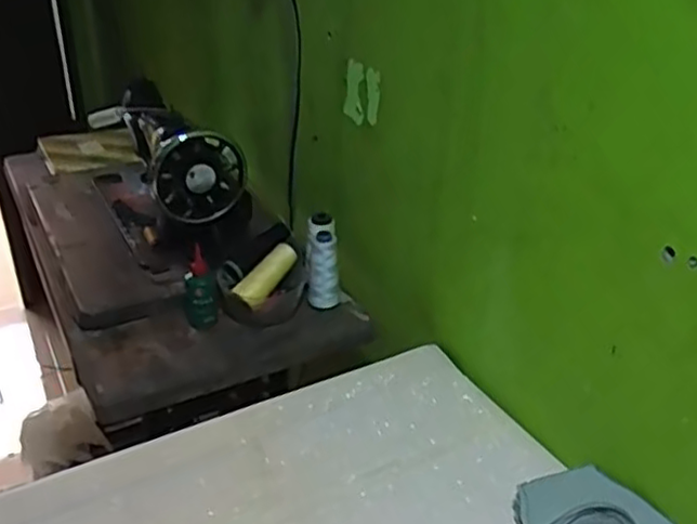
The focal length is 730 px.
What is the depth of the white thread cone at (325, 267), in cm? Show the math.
Endpoints: (320, 212), (324, 310)
True span ~ 14.1 cm
Apparent span = sqrt((324 - 320)**2 + (310 - 212)**2) = 98 px
Distance = focal length * true span / apparent span = 730 * 14.1 / 98 = 105.0 cm
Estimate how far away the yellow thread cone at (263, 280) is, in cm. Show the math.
Endpoints: (294, 249), (242, 301)
True span ~ 10.4 cm
Apparent span = sqrt((294 - 242)**2 + (301 - 249)**2) = 74 px
Distance = focal length * true span / apparent span = 730 * 10.4 / 74 = 102.6 cm
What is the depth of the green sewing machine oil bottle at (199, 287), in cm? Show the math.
Endpoints: (197, 243), (200, 330)
True span ~ 12.1 cm
Apparent span = sqrt((200 - 197)**2 + (330 - 243)**2) = 87 px
Distance = focal length * true span / apparent span = 730 * 12.1 / 87 = 101.5 cm
